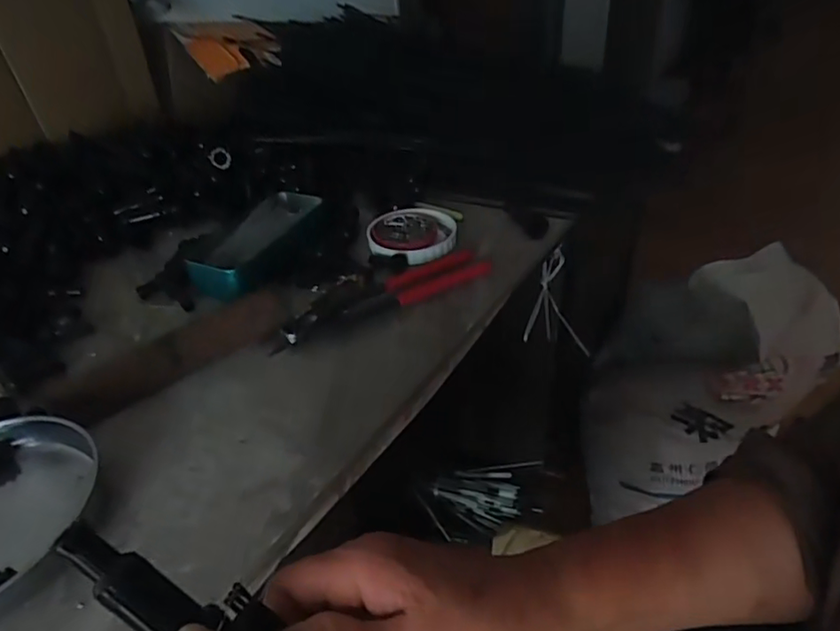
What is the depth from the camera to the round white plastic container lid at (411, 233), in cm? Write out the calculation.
Opposite edges: (366, 234), (456, 234)
True size across the line of sight: about 9.3 cm
Size in pixels = 456 - 366 = 90 px
Focal length: about 600 px
Depth = focal length * true size / size in pixels = 600 * 9.3 / 90 = 62.0 cm
